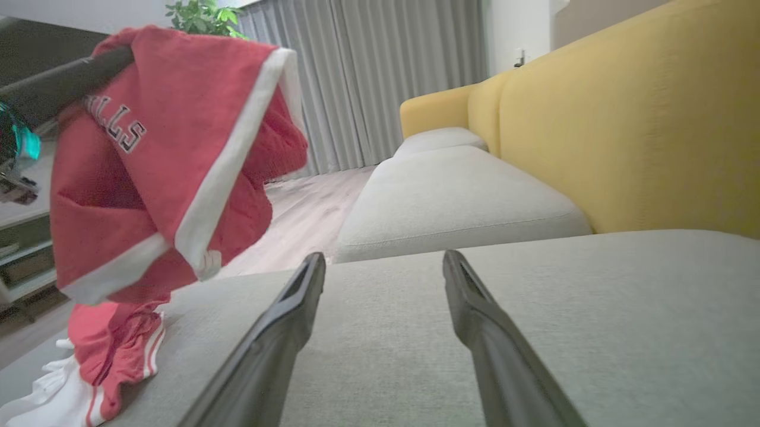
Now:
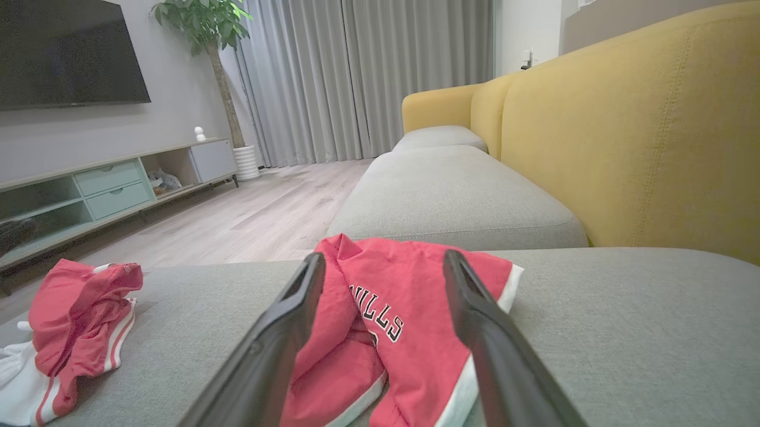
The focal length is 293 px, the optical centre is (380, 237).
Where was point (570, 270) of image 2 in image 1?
[573, 257]
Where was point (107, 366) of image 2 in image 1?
[145, 373]
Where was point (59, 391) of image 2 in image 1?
[104, 398]
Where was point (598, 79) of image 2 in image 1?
[588, 72]
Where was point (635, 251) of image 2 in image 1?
[636, 235]
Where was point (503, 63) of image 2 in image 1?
[497, 62]
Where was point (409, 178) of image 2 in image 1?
[413, 181]
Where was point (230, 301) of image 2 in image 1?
[253, 308]
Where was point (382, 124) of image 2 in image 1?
[381, 132]
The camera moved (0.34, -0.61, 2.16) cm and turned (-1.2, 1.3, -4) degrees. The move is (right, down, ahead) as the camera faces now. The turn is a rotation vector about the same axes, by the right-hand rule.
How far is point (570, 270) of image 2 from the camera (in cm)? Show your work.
Match in image 1: (573, 257)
Lens distortion: small
With the camera's turn undone = (573, 257) rotated by (1.2, -1.3, 4) degrees = (562, 264)
Shift in x = 562 - 570 = -8 px, too small to triangulate
Estimated depth: about 34.6 cm
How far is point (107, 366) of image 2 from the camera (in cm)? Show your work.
Match in image 1: (145, 373)
Lens distortion: too large to triangulate
Estimated depth: about 26.3 cm
